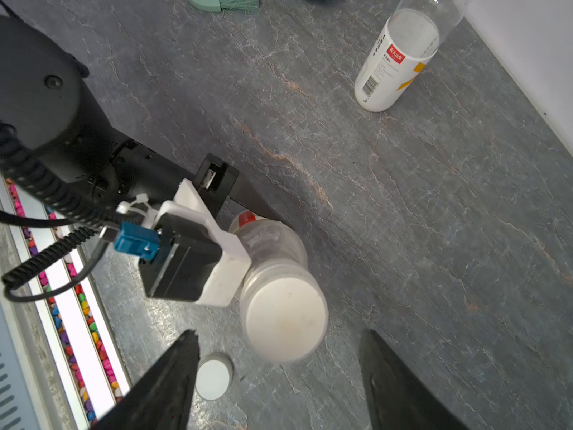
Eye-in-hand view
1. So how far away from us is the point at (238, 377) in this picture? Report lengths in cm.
27.6
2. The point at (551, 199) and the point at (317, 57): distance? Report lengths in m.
0.418
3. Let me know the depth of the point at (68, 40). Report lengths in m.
0.329
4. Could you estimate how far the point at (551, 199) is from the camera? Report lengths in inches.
15.3
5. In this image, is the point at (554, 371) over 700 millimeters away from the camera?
No.
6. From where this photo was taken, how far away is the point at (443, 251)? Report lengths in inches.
13.6
